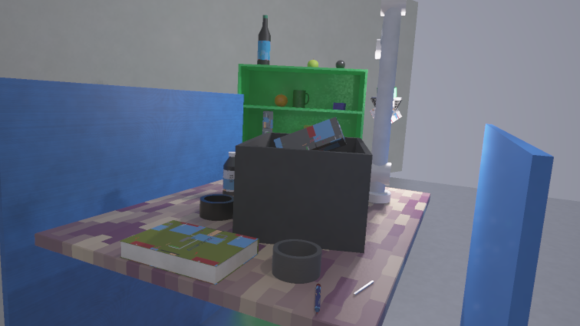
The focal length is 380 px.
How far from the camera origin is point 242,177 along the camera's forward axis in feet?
2.771

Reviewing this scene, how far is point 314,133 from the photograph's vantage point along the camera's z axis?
3.353ft

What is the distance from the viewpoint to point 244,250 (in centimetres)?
74.7

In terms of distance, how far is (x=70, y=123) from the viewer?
3.278ft

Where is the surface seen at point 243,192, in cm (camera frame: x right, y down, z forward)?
(-10.5, 6.6, 84.9)

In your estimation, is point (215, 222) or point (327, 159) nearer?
point (327, 159)

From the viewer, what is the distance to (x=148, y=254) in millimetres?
719

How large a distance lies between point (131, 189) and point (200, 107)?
0.437m

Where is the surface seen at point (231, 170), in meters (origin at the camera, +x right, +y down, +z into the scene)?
(-0.194, 0.025, 1.245)

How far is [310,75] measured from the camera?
94.22 inches

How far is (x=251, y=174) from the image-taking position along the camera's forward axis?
2.759 feet

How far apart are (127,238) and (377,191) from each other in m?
0.804

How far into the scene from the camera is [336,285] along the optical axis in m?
0.683

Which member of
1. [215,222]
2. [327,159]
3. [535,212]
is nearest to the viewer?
[535,212]

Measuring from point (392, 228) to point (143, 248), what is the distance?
63.1 centimetres

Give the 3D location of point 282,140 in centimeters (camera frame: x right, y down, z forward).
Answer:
(-2.0, -6.2, 104.1)

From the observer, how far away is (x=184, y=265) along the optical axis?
2.250 ft

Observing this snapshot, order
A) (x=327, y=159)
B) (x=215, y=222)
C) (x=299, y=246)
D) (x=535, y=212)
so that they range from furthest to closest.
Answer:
(x=215, y=222) > (x=327, y=159) > (x=299, y=246) > (x=535, y=212)

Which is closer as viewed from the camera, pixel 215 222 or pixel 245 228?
pixel 245 228

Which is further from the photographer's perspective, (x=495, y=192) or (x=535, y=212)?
(x=495, y=192)

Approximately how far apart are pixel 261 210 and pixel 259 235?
0.197 feet

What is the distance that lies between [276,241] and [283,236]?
0.020m

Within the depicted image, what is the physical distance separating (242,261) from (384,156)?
0.695 m
